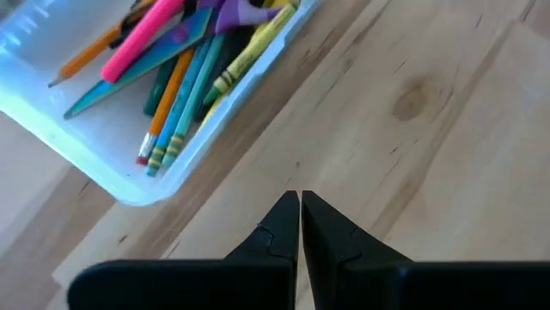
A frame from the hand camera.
[request] what in-plane offset gets the end effector aligned with the pink marker @ column 125, row 57 in the wrist cam view
Use m. Tell me briefly.
[reply] I'd say 0.104 meters left and 0.055 meters up.
[request] Is the teal-green marker @ column 195, row 97 less than 0.2 meters away from the gripper tips or not? True or false?
[reply] True
[request] If I want the jaws centered on the orange pencil @ column 184, row 59 vertically in the wrist view, how far up or down do I go? Use m. Tell me briefly.
[reply] A correction of 0.053 meters up.
[request] Do we move right or left to line up with the orange pencil @ column 184, row 59? Tell me briefly.
[reply] From what I can see, left.
[request] Can you tell how far the pink marker @ column 125, row 57 is from the camera? Use m. Tell me briefly.
[reply] Approximately 0.170 meters.
